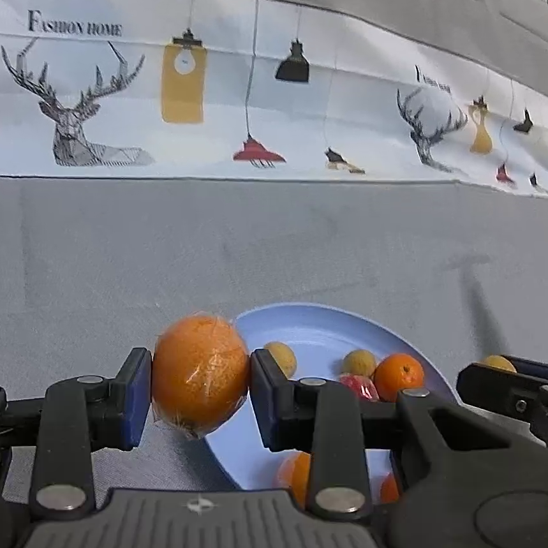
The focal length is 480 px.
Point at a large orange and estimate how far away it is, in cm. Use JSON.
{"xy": [199, 376], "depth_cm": 13.9}
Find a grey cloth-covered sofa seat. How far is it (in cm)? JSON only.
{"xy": [25, 265], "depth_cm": 37.3}
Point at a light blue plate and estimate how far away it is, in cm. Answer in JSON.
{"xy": [319, 329], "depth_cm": 36.7}
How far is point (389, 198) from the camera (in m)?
0.637
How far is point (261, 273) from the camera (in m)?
0.437
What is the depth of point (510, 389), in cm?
16.4
